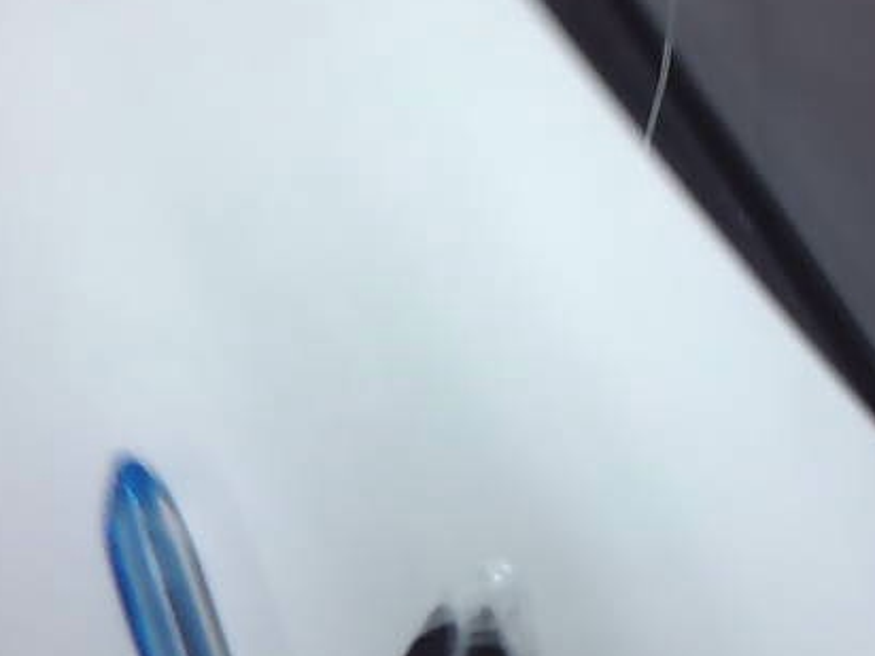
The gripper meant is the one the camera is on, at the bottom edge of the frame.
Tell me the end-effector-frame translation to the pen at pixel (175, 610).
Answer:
left 0.073m; down 0.097m; forward 0.078m
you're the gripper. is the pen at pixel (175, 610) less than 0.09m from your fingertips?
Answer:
no
